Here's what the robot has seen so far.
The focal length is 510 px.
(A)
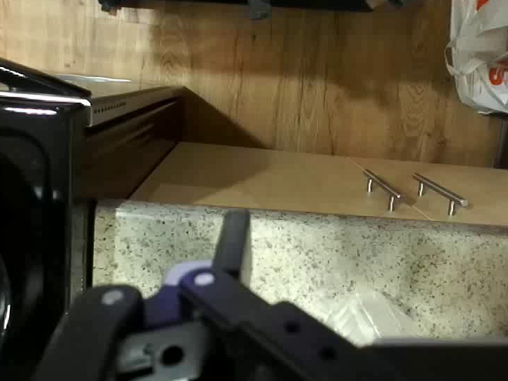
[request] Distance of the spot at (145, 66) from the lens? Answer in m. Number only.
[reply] 1.27
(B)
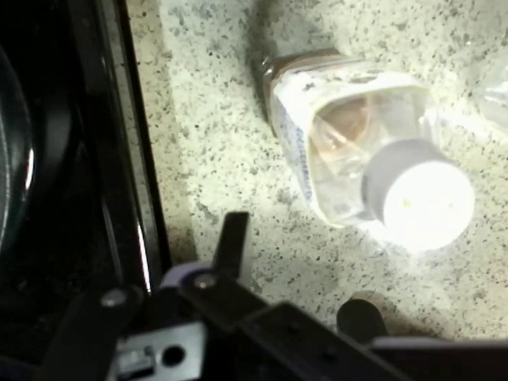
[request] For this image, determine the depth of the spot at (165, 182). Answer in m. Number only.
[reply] 0.37
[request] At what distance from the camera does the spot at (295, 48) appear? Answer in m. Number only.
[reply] 0.34
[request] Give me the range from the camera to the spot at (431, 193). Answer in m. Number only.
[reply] 0.15
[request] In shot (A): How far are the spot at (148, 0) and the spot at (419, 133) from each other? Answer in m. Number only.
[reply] 0.75
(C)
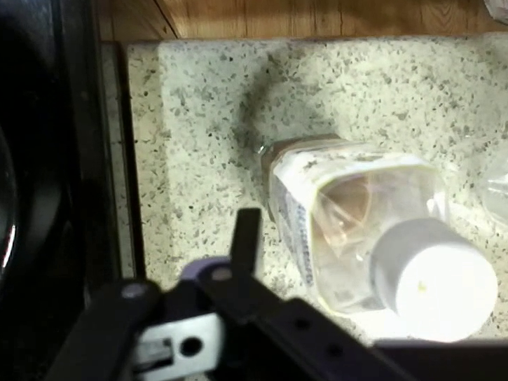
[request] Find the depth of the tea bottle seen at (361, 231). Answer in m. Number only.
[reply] 0.17
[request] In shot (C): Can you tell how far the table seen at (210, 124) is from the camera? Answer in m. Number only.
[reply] 0.34
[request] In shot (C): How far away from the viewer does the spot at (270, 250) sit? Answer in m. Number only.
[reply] 0.13
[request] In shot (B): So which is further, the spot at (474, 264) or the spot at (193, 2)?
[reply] spot at (474, 264)
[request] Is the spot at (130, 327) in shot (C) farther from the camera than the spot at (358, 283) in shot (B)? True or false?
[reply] False.
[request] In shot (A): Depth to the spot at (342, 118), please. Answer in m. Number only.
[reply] 1.30
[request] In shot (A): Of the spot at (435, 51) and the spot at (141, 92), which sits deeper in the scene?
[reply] spot at (435, 51)
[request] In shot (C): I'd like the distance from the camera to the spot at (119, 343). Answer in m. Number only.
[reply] 0.10
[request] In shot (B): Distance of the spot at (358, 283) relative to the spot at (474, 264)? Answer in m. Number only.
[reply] 0.10
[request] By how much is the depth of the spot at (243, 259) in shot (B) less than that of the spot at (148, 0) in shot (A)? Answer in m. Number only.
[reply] 1.10
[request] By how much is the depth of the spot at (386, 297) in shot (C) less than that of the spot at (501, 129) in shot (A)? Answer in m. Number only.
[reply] 1.17
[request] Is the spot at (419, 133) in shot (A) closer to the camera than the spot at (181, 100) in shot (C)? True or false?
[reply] False.
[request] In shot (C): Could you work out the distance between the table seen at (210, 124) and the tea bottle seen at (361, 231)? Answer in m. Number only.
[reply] 0.19
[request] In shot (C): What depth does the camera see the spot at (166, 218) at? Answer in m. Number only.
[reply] 0.35
